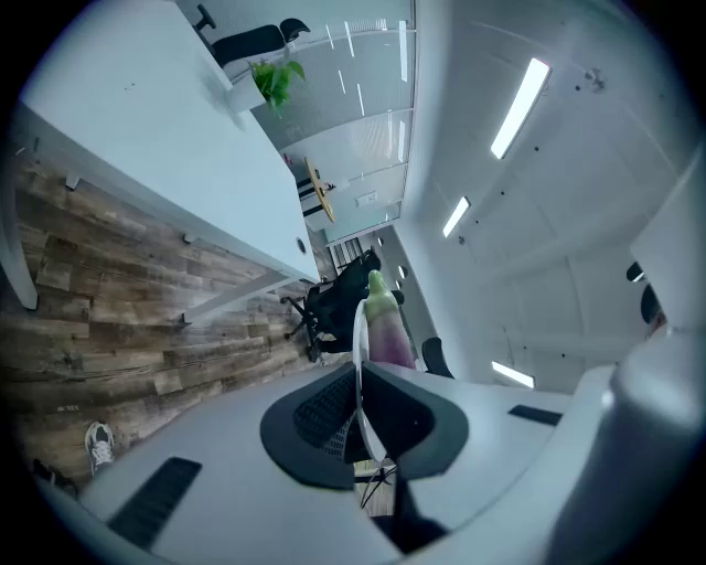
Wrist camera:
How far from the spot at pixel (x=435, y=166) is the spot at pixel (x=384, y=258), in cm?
Around 271.0 cm, point to point.
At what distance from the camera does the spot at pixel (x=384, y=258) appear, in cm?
476.5 cm, roughly.
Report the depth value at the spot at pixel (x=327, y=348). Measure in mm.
It's roughly 1528 mm from the lens.
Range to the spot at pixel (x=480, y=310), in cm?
The depth is 351.6 cm.
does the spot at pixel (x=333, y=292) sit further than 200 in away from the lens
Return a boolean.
false
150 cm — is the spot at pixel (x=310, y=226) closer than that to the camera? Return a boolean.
false
